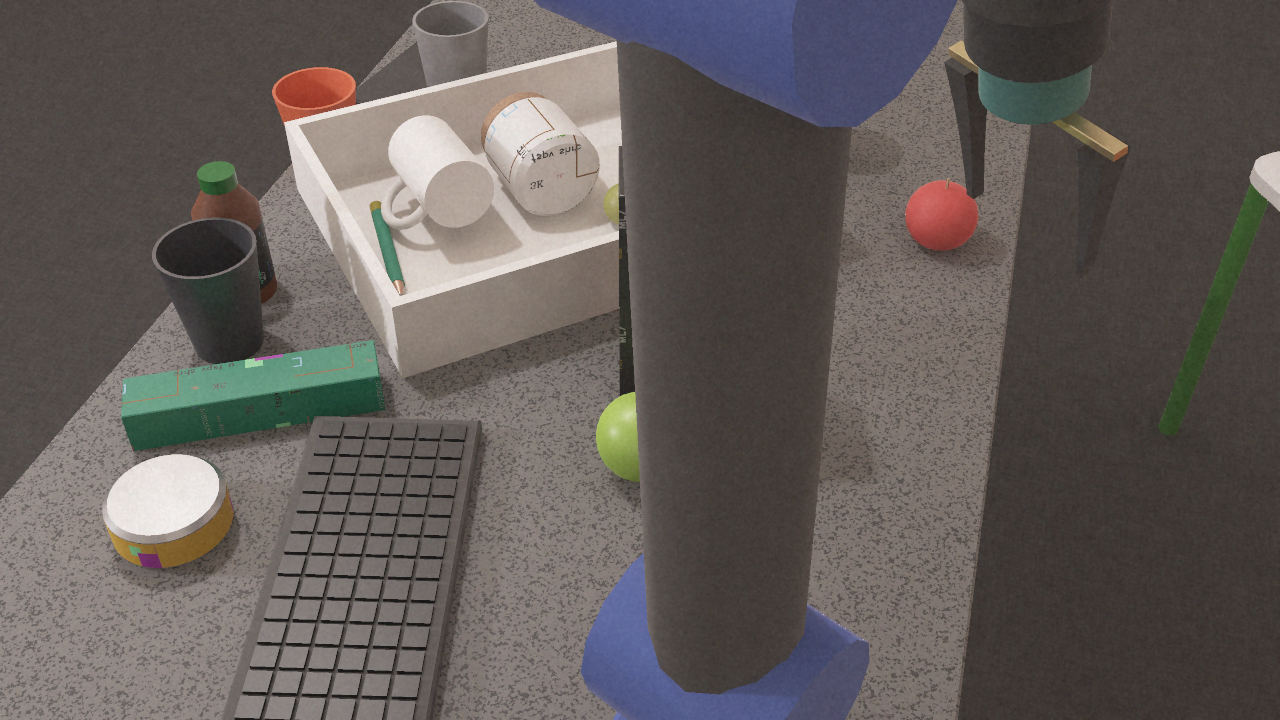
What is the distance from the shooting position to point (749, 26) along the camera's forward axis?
36.6 cm

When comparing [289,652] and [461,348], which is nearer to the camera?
[289,652]

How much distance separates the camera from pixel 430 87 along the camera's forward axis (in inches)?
50.22

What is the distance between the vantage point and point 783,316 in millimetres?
485

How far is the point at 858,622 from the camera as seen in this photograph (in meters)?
0.902

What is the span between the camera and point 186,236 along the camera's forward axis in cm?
107.1

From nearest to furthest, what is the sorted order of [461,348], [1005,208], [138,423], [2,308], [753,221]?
[753,221] → [138,423] → [461,348] → [1005,208] → [2,308]

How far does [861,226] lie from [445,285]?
1.356 feet

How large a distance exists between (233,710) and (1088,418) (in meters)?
1.462

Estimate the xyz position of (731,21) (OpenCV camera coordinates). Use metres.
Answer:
(0.026, -0.095, 0.370)

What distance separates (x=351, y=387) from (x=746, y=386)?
584mm

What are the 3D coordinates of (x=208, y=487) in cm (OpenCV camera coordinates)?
(-30.7, 9.1, 94.2)

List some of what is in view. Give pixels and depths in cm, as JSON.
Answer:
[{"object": "jar", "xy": [539, 154], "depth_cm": 118.4}]

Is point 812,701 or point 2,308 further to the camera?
point 2,308

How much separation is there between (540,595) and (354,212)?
48.8 centimetres

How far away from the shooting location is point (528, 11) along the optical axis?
154.9 cm

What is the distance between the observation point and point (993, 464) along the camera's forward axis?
1889 millimetres

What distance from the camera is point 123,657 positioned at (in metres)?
0.877
